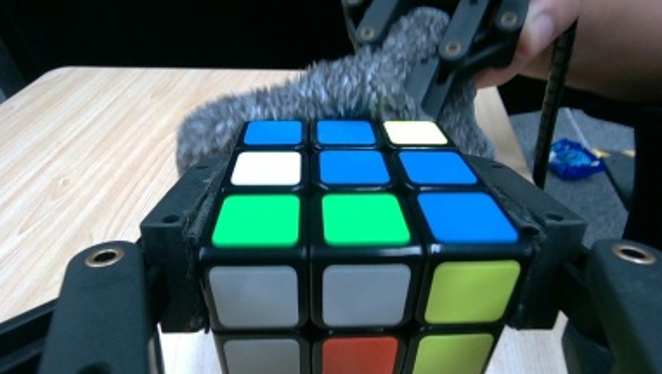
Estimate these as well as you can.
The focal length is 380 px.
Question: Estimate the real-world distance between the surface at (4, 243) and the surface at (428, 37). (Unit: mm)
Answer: 346 millimeters

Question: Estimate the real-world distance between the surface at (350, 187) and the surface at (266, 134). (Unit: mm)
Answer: 33 millimeters

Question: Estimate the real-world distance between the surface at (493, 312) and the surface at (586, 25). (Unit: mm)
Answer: 273 millimeters

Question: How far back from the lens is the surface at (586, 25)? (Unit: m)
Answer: 0.261 meters

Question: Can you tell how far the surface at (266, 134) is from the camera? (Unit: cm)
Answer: 10.0 centimeters

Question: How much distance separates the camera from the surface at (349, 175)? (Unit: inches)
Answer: 3.2 inches

